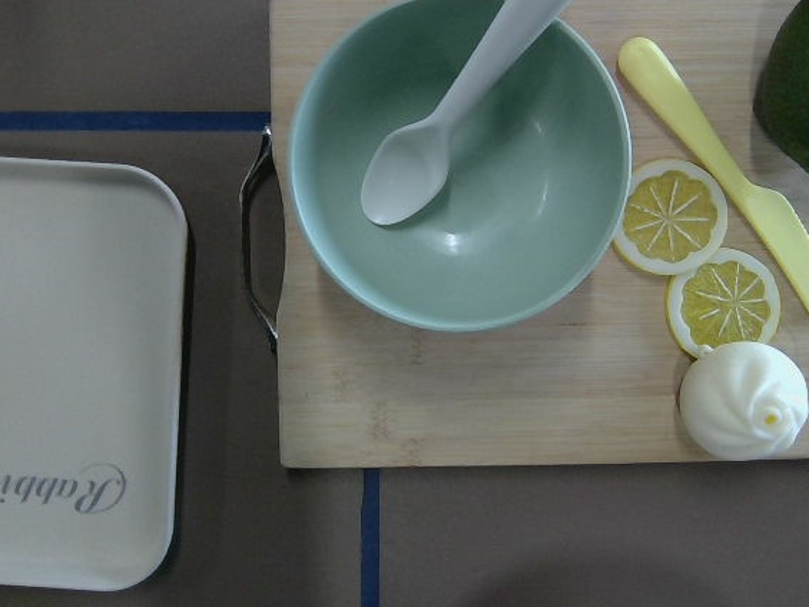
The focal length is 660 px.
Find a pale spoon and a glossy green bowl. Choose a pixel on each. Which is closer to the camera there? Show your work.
Pale spoon: at (496, 47), depth ≈ 25.9 cm
Glossy green bowl: at (537, 208), depth ≈ 30.1 cm
Depths: 25.9 < 30.1
Closer: pale spoon
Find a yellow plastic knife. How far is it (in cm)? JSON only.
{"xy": [730, 192], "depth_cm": 33.2}
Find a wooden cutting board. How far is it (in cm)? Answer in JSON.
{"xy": [537, 405], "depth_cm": 33.8}
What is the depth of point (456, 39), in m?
0.284
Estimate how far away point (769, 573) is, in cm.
35.4
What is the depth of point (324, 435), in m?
0.338
